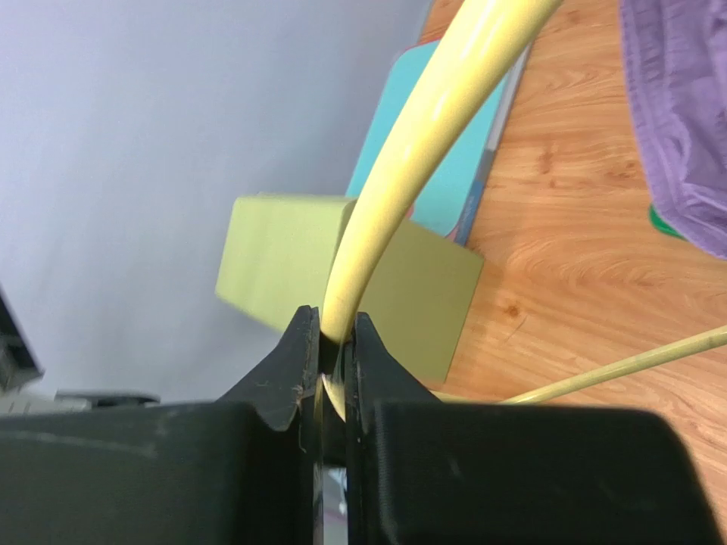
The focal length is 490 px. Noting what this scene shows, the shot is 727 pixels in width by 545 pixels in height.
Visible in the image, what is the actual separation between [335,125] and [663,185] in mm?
570

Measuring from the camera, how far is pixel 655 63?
1.185ft

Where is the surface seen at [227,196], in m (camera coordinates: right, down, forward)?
(-0.213, -0.119, 0.752)

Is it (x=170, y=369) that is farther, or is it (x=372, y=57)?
(x=372, y=57)

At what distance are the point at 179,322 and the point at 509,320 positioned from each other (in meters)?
0.495

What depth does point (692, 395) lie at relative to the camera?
0.377 m

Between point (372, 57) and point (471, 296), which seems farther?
point (372, 57)

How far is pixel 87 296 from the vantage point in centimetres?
66.6

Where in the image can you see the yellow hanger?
(413, 147)

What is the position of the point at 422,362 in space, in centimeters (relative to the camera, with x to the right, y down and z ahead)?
(6.3, 9.8, 53.5)

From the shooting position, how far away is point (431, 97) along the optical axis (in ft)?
0.239

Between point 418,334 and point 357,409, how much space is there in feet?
1.474

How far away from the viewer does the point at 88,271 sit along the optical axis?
661 mm

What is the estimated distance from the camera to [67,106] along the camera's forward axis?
61.3 centimetres

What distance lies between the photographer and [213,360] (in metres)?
0.790

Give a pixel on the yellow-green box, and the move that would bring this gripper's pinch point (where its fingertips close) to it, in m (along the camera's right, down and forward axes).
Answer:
[417,289], offset (0.064, 0.001, 0.363)

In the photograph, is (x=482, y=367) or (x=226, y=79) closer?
(x=482, y=367)

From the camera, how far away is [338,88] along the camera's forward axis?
0.826 meters

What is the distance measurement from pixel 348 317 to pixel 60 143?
0.664 metres
